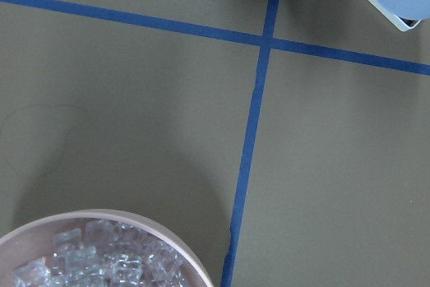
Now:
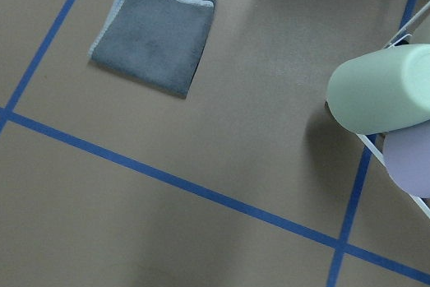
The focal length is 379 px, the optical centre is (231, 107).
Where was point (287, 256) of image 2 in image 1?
[209, 63]
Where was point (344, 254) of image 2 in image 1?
[271, 50]
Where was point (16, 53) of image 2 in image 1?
out of view
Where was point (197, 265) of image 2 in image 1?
[113, 92]
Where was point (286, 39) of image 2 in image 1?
out of view
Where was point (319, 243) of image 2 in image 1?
[242, 43]
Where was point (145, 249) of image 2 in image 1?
[51, 87]
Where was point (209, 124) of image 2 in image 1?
out of view
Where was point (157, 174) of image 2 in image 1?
[44, 4]
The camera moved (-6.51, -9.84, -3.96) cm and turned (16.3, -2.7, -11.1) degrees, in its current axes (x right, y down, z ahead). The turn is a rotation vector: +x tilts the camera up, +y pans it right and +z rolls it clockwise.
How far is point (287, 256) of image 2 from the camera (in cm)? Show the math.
In image 1: (209, 63)
Lens distortion: small
Without the rotation = (209, 63) rotated by (-16.3, 2.7, 11.1) degrees = (225, 169)
Parallax in y = 169 - 256 = -87 px
Pixels from centre = 169 - 107 = 62 px
Depth = (focal length * move down - pixels from centre * move ahead) / parallax = (379 * (-9.84) - 62 * (-3.96)) / (-87) = (-3729.36 - (-245.52)) / (-87) = -3483.84 / (-87) = 40.0 cm
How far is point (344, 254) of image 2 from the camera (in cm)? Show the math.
In image 1: (271, 50)
Lens distortion: small
Without the rotation = (271, 50) rotated by (-16.3, 2.7, 11.1) degrees = (289, 169)
Parallax in y = 169 - 254 = -85 px
Pixels from centre = 169 - 107 = 62 px
Depth = (focal length * move down - pixels from centre * move ahead) / parallax = (379 * (-9.84) - 62 * (-3.96)) / (-85) = (-3729.36 - (-245.52)) / (-85) = -3483.84 / (-85) = 41.0 cm
